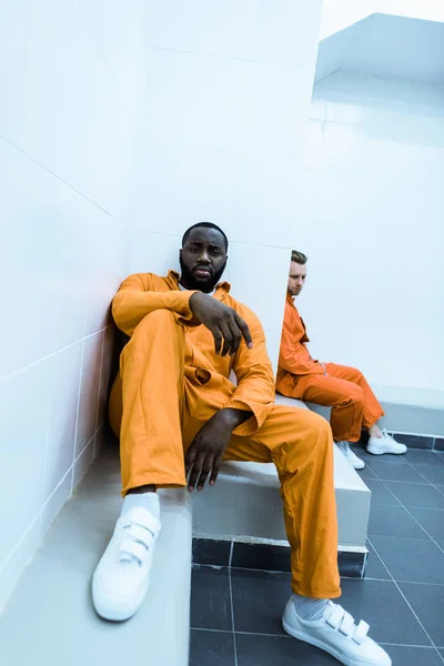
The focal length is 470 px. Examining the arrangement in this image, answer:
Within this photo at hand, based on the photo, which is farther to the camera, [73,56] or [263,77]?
[263,77]

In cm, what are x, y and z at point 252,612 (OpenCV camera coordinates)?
(10, 87, 149)

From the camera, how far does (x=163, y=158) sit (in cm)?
197

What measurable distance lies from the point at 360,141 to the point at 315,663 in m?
3.42

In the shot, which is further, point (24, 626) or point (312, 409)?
point (312, 409)

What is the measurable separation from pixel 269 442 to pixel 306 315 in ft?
7.72

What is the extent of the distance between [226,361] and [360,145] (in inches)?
104

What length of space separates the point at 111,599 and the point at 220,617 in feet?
2.24

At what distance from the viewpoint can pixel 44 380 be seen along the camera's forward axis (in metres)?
1.03

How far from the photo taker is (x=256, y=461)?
1.61 m

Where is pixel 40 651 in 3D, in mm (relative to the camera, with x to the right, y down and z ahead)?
(-310, 544, 811)

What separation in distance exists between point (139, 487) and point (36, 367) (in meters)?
0.40

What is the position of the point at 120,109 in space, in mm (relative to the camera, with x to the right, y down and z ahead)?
(-325, -716, 1519)

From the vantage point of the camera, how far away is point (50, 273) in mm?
1000

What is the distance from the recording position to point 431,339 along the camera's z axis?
382 cm

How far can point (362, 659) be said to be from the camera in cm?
130

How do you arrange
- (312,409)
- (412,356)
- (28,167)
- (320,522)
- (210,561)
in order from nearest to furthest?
(28,167) < (320,522) < (210,561) < (312,409) < (412,356)

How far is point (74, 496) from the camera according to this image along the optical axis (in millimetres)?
1358

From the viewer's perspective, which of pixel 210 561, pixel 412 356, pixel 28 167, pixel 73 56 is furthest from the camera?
pixel 412 356

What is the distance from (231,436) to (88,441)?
465 mm

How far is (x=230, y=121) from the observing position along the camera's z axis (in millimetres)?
1961

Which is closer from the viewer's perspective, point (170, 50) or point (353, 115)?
point (170, 50)

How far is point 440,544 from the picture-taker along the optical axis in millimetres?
2059
